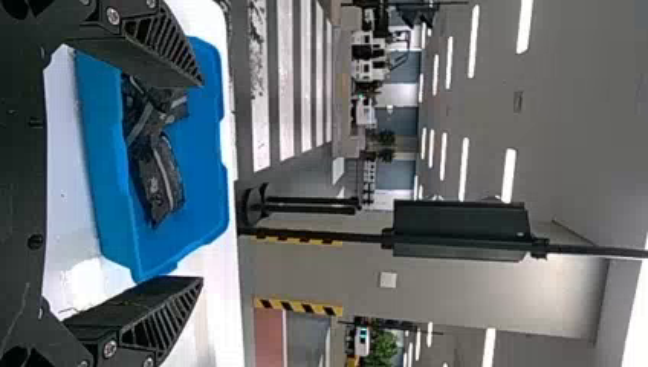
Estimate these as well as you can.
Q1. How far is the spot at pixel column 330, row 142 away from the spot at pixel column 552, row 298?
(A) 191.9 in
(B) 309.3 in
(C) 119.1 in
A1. A

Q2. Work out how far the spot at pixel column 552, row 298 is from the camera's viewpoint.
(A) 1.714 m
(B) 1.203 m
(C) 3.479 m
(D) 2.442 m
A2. D

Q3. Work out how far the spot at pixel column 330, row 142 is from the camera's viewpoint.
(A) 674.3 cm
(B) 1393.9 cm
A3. A

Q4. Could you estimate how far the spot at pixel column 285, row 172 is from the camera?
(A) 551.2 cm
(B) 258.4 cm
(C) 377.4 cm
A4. C

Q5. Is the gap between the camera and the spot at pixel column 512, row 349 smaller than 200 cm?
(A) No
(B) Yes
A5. A

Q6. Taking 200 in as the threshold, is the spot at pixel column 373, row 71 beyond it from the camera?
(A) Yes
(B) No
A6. A

